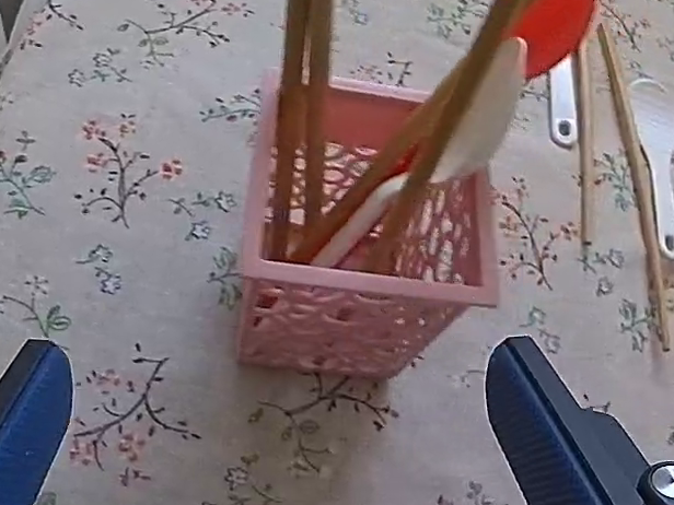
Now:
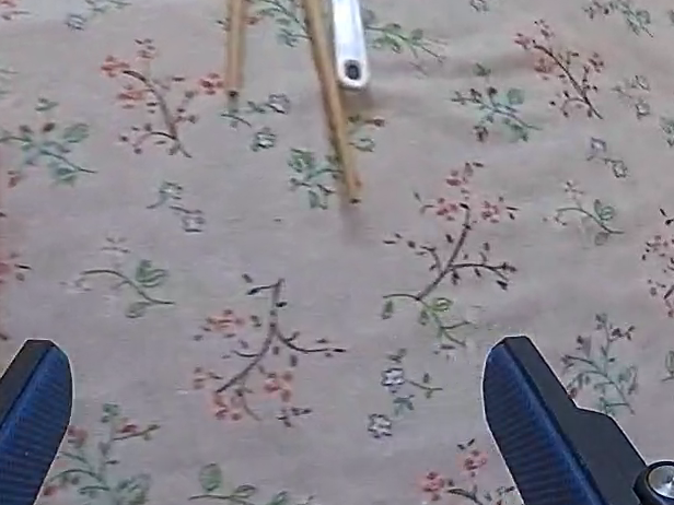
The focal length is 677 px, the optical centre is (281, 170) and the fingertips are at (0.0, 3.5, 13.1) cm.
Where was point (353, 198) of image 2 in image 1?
[664, 348]
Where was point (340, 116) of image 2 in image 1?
[660, 280]
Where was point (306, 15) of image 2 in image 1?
[635, 186]
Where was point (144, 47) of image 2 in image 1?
[519, 185]
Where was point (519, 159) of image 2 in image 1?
out of view
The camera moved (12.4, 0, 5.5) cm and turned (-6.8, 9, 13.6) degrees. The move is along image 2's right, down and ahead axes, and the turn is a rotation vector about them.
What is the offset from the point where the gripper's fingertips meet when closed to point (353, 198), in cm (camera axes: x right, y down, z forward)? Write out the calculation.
Match in image 1: (664, 348)
Lens distortion: too large to triangulate
Depth ≈ 26.9 cm
Right of the camera = (x − centre x) × depth / focal length = (353 − 281) × 26.9 / 677 = 2.9 cm
Down from the camera = (y − centre y) × depth / focal length = (198 − 170) × 26.9 / 677 = 1.1 cm
Offset = (right, down, depth) − fingertips = (2.9, 1.1, 26.9) − (0.0, 3.5, 13.1) = (2.9, -2.4, 13.8) cm
Between the fingers? no
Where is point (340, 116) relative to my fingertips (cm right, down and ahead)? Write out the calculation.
Match in image 1: (660, 280)
Lens distortion: too large to triangulate
Depth ≈ 28.6 cm
Right of the camera = (x − centre x) × depth / focal length = (340 − 281) × 28.6 / 677 = 2.5 cm
Down from the camera = (y − centre y) × depth / focal length = (116 − 170) × 28.6 / 677 = -2.3 cm
Offset = (right, down, depth) − fingertips = (2.5, -2.3, 28.6) − (0.0, 3.5, 13.1) = (2.5, -5.8, 15.5) cm
Between the fingers? no
